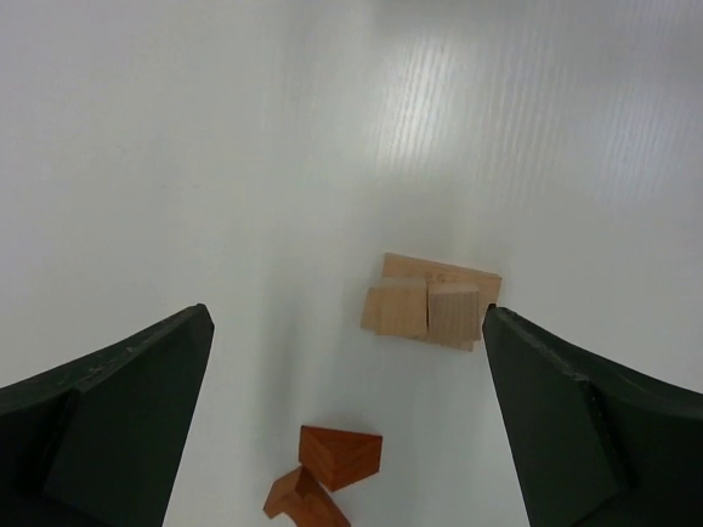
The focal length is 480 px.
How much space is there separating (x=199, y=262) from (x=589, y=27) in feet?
0.936

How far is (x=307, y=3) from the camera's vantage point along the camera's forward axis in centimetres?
28.7

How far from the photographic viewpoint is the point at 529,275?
0.302 meters

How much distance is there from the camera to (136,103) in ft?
1.022

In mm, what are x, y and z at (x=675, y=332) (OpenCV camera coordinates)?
(209, 44, 298)

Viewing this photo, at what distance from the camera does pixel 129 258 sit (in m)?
0.332

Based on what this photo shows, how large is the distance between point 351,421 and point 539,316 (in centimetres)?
14.8

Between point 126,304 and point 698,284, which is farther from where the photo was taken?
point 126,304

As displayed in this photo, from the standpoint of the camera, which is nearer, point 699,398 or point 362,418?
point 699,398

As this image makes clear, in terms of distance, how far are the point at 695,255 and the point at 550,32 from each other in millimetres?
165

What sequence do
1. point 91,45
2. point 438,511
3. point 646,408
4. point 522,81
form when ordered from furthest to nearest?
point 438,511 > point 91,45 > point 522,81 > point 646,408

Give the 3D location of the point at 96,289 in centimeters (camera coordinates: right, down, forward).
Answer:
(-17.9, 1.8, 33.9)

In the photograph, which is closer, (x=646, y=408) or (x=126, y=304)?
(x=646, y=408)

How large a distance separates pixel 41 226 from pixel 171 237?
0.094 meters

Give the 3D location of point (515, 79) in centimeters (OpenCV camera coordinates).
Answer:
(9.9, -11.1, 28.2)

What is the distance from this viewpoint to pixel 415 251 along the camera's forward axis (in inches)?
12.14

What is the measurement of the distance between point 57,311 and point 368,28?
28.9 centimetres

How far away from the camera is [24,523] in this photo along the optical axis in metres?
0.073

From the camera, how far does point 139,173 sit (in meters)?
0.320

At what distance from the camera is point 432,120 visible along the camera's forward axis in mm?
292

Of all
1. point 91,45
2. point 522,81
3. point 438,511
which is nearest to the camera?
point 522,81

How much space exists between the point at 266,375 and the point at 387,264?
0.391 ft

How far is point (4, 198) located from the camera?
0.334 meters
